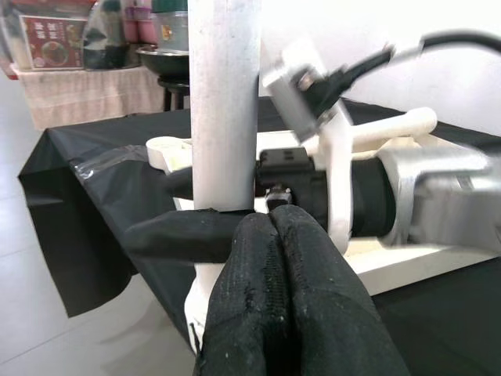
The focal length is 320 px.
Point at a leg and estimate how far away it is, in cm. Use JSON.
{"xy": [225, 103], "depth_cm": 15.9}
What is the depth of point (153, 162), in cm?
43.7
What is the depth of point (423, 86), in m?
0.79
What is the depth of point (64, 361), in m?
0.81
